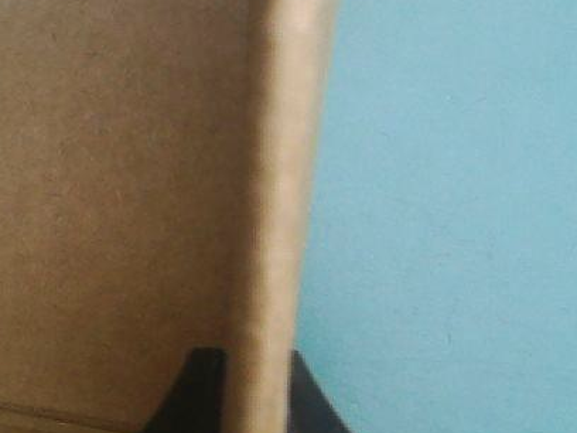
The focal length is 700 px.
**Question:** Quick one: depth of the surface at (521, 167)? [m]
**Answer:** 0.305 m

**Question:** In terms of distance to the camera, which is greater: the surface at (533, 170) or the surface at (4, 266)?
**Answer:** The surface at (533, 170)

**Question:** Q: distance between the surface at (19, 326) and the surface at (4, 266)? [m]
**Answer:** 0.016 m

**Question:** Which one's further back, the surface at (19, 326) or the surface at (321, 403)?
**Answer:** The surface at (19, 326)

